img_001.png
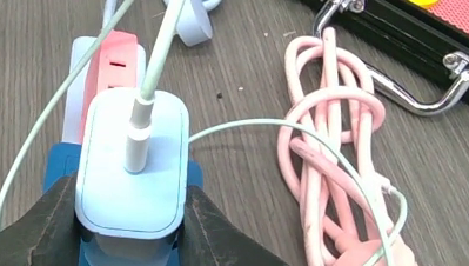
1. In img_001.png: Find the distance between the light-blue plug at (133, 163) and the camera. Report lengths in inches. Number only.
4.8
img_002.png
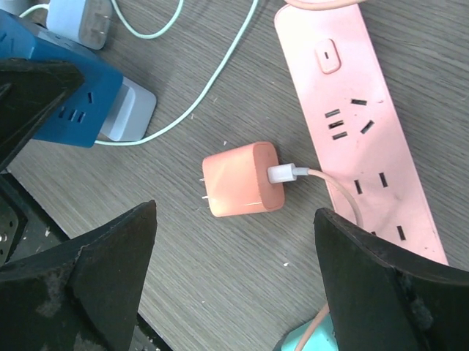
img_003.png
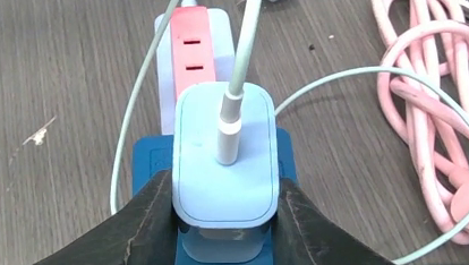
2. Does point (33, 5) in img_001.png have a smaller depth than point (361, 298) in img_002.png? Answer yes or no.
no
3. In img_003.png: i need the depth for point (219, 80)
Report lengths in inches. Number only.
8.3
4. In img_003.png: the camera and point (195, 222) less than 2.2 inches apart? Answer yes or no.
no
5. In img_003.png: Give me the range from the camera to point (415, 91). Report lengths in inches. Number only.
9.9
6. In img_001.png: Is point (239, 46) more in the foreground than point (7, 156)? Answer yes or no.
no
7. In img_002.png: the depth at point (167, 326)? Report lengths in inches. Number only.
10.5
